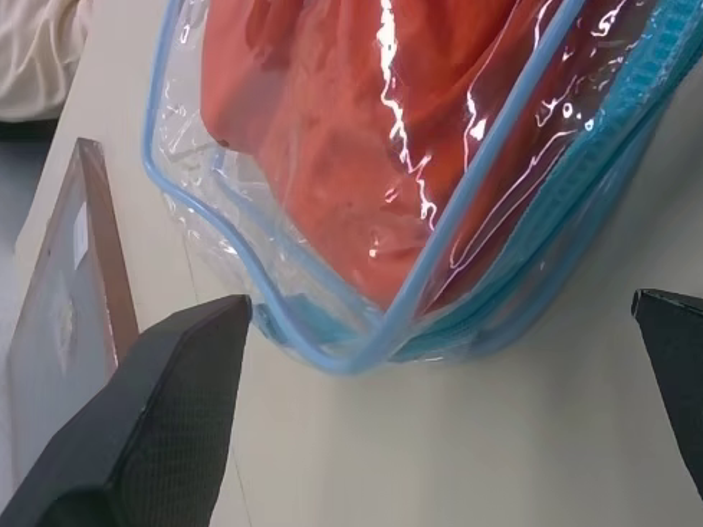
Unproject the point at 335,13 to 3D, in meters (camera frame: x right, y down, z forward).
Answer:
(-0.003, -0.050, 0.114)

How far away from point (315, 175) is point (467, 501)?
0.08 meters

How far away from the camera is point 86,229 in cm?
42.4

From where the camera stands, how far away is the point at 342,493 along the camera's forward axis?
17.2 centimetres

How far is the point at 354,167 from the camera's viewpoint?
0.350ft

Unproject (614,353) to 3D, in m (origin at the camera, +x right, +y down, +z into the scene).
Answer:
(0.050, 0.017, 0.104)

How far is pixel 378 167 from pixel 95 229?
360 millimetres

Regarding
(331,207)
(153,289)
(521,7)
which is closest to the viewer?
(521,7)

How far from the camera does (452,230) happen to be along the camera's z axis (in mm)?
85

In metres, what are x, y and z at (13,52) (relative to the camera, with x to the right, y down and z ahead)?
(-0.451, -0.283, 0.777)

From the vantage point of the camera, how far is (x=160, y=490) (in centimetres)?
6.5

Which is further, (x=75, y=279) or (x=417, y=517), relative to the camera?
(x=75, y=279)

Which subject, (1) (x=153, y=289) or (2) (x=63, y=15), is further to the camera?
(2) (x=63, y=15)

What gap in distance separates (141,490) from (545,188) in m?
0.07

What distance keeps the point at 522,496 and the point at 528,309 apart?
4.1cm

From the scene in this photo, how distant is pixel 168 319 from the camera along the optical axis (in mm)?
87

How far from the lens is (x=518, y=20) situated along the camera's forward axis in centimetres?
8.2

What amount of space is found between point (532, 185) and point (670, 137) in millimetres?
33

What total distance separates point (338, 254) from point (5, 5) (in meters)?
0.84

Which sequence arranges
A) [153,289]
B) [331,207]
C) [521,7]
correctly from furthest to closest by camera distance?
[153,289]
[331,207]
[521,7]

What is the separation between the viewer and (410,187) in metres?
0.10

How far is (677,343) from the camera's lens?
0.08m

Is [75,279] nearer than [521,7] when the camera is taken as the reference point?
No
